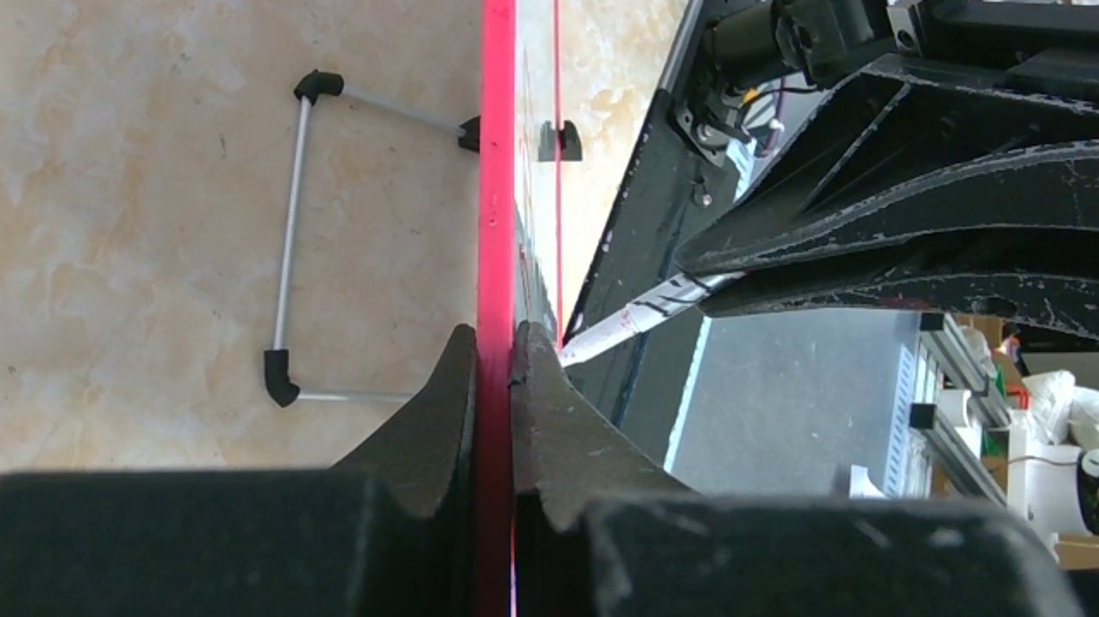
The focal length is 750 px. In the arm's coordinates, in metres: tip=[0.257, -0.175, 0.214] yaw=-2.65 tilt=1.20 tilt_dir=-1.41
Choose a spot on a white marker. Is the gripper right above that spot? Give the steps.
White marker: at (681, 289)
Spot straight below the gripper: (181, 371)
Error right in the picture ≈ 0.087 m
Error up in the picture ≈ 0.021 m
Picture right, in the arm's axes = (cos(yaw), sin(yaw)) = (cos(-2.65), sin(-2.65)) = (-0.882, -0.472)
Picture up, in the arm's axes = (-sin(yaw), cos(yaw)) = (0.472, -0.882)
Move = error right × picture right + error up × picture up = 0.087 × (-0.882, -0.472) + 0.021 × (0.472, -0.882) = (-0.067, -0.060) m
Goal = tip + move = (0.257, -0.175) + (-0.067, -0.060) = (0.190, -0.235) m
Length of the move = √((-0.067)² + (-0.060)²) = 0.090 m
Lined up (within 0.02 m)? 0.090 ≥ 0.02, so no
